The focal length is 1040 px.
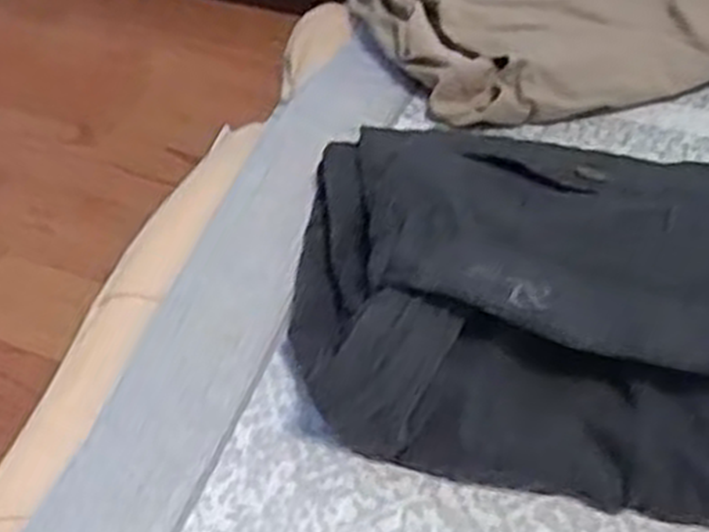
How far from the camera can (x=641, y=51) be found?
1.981 feet

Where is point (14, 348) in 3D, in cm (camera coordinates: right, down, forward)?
(-39.7, 9.6, 120.2)

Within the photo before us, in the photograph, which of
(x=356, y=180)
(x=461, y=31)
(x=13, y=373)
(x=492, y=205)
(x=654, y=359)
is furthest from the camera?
(x=13, y=373)

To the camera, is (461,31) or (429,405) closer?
(429,405)

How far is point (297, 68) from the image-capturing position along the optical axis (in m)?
0.673

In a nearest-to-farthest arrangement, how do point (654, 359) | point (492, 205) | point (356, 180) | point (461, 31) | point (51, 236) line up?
point (654, 359)
point (492, 205)
point (356, 180)
point (461, 31)
point (51, 236)

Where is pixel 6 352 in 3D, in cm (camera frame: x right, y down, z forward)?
(-40.5, 10.1, 119.7)

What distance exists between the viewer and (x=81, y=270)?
4.202 feet

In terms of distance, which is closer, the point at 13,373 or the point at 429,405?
the point at 429,405

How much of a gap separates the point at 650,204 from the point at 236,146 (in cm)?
24.7

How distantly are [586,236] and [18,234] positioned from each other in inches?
41.07

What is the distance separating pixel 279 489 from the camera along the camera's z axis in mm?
450

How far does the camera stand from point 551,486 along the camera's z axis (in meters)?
0.444

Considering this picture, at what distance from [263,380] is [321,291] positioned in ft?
0.163

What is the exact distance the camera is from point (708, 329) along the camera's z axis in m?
0.425

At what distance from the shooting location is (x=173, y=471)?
455 mm

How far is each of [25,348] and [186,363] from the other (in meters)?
0.782

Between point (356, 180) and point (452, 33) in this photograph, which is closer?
point (356, 180)

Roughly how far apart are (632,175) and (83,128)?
1069mm

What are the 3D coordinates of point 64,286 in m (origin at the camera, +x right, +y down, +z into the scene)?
(-0.358, 0.025, 1.270)

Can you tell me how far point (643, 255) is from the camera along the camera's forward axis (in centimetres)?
45.3

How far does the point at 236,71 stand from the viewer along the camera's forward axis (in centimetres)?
152.8

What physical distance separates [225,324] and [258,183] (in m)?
0.102
